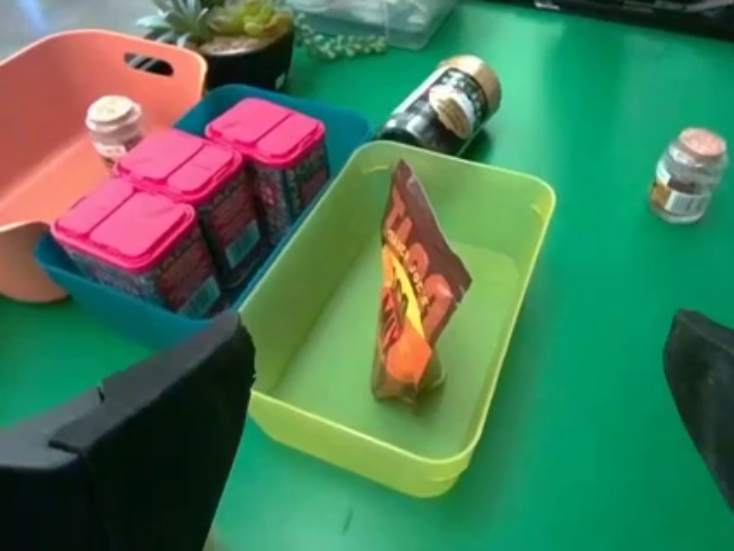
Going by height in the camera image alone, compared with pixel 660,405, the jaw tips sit higher.
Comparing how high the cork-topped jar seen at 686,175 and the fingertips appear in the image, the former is higher.
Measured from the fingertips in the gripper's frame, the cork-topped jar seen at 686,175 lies 17.9 cm to the right, 3.0 cm down and 27.7 cm forward.
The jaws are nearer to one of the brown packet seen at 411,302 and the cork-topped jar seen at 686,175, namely the brown packet.
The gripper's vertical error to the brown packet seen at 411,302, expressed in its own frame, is 5.2 cm down.
